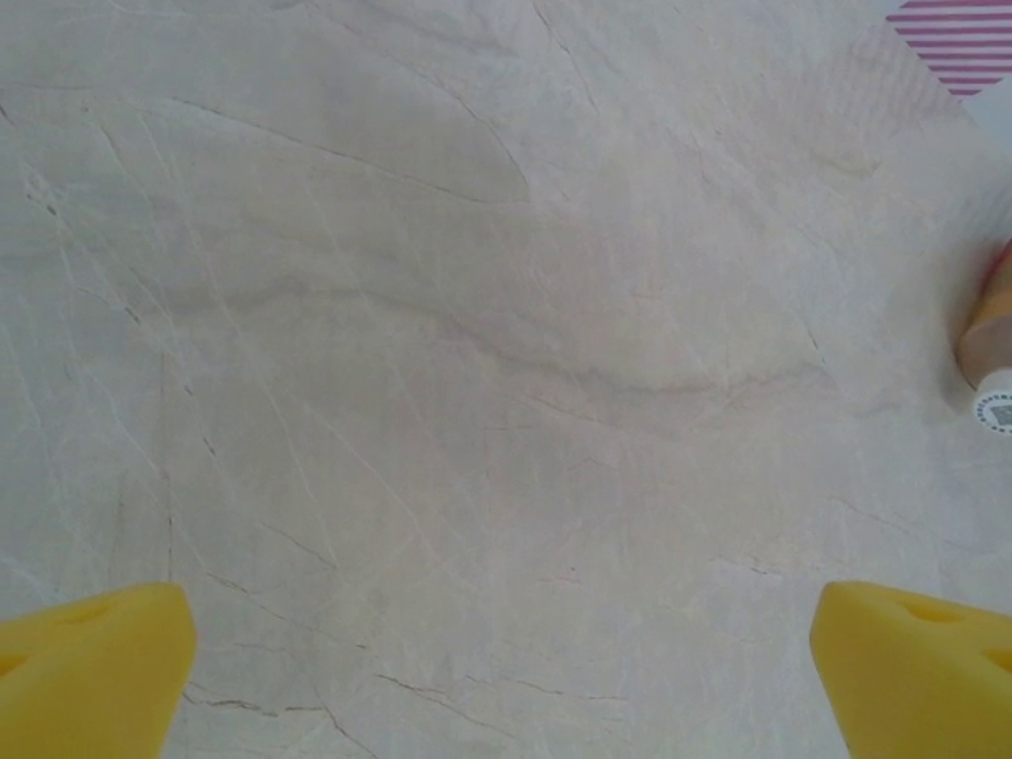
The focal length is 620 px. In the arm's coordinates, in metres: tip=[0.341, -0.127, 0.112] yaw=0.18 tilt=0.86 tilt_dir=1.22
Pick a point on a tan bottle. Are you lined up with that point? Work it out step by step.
Tan bottle: at (989, 340)
Going straight down, the gripper lands at: (329, 586)
Gap right in the picture ≈ 0.336 m
Gap up in the picture ≈ 0.115 m
Picture right, in the arm's axes = (cos(yaw), sin(yaw)) = (cos(0.18), sin(0.18)) = (0.984, 0.179)
Picture up, in the arm's axes = (-sin(yaw), cos(yaw)) = (-0.179, 0.984)
Move = gap right × picture right + gap up × picture up = 0.336 × (0.984, 0.179) + 0.115 × (-0.179, 0.984) = (0.310, 0.173) m
New position = tip + move = (0.341, -0.127) + (0.310, 0.173) = (0.651, 0.046) m
Length of the move = √(0.310² + 0.173²) = 0.355 m
Lined up (within 0.02 m)? 0.355 ≥ 0.02, so no
